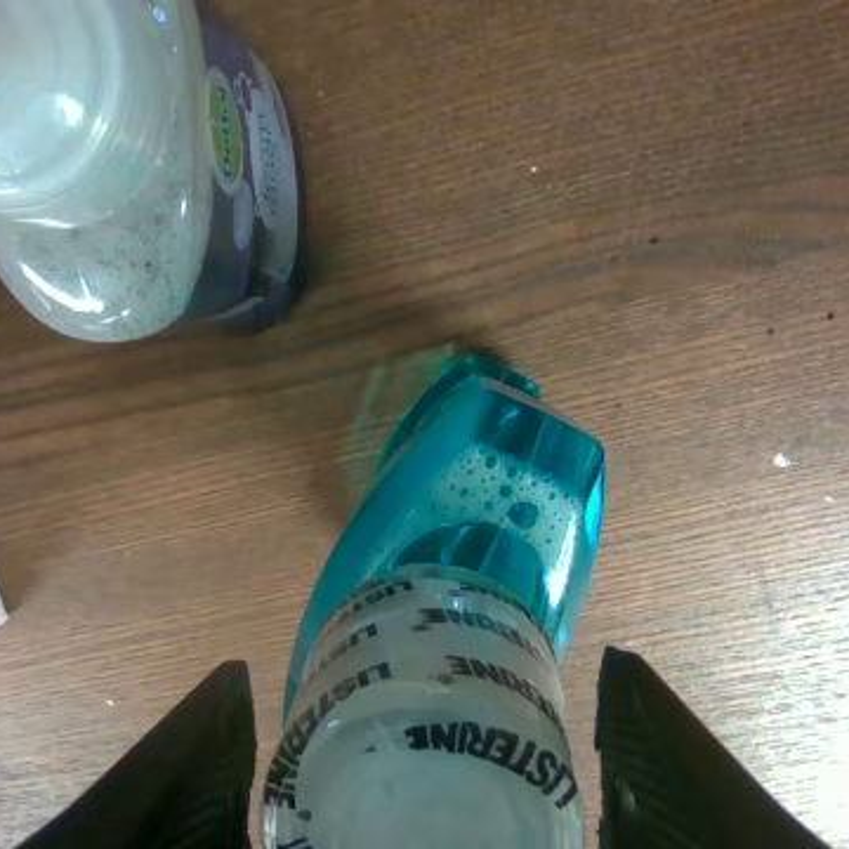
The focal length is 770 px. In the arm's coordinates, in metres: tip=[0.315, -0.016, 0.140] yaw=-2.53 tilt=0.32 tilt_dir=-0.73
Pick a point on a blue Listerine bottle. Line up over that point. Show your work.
Blue Listerine bottle: pixel (420, 762)
Going straight down, the gripper lands at: (394, 703)
Offset right in the image ~ 0.004 m
Offset up in the image ~ 0.007 m, after correcting for the viewing angle (in raw pixels, the point is below the landing spot)
Image right, in the arm's axes = (cos(yaw), sin(yaw)) = (cos(-2.53), sin(-2.53)) = (-0.819, -0.574)
Image up, in the arm's axes = (-sin(yaw), cos(yaw)) = (0.574, -0.819)
Move = offset right * image right + offset up * image up = 0.004 * (-0.819, -0.574) + 0.007 * (0.574, -0.819) = (0.001, -0.008) m
Target = tip + move = (0.315, -0.016) + (0.001, -0.008) = (0.316, -0.024) m
Distance to move = sqrt(0.001**2 + (-0.008)**2) = 0.008 m
Lined up to begin with (within 0.02 m)? 0.008 < 0.02, so yes
